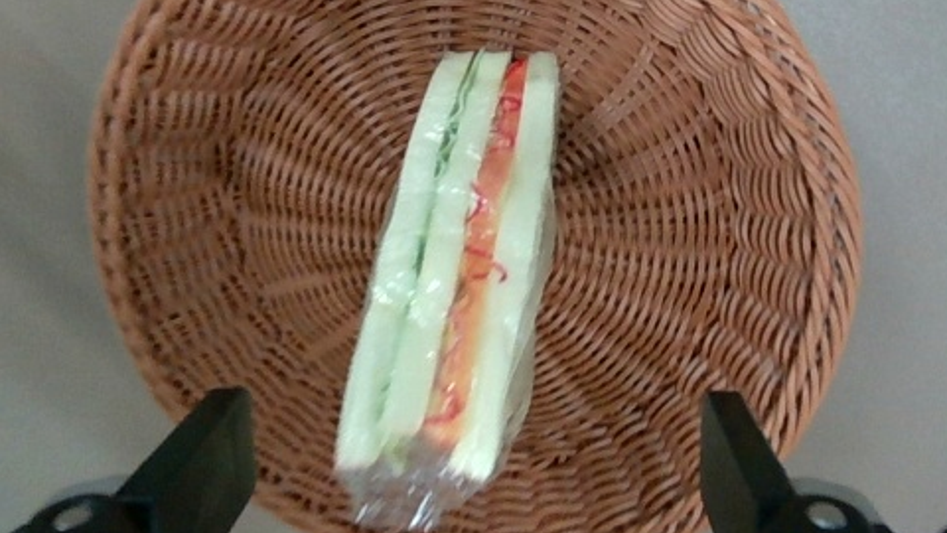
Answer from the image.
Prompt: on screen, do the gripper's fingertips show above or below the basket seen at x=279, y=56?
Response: below

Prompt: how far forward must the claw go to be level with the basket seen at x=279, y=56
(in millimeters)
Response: about 171 millimeters

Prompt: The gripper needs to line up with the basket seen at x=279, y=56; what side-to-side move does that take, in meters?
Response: 0.096 meters to the left

